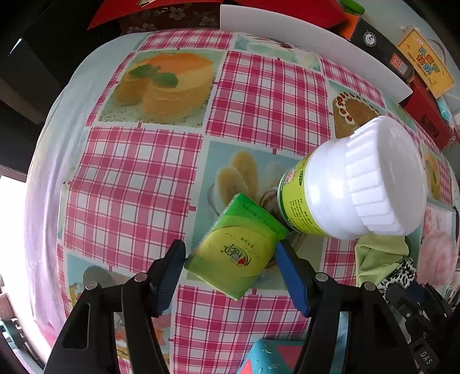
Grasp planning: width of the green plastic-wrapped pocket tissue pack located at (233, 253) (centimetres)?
~6.3 centimetres
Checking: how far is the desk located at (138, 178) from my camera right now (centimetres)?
~13.3 centimetres
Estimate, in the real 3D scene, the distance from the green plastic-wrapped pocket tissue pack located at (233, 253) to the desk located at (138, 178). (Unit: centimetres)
~9.6 centimetres
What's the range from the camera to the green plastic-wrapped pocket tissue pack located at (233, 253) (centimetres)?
~11.0 centimetres
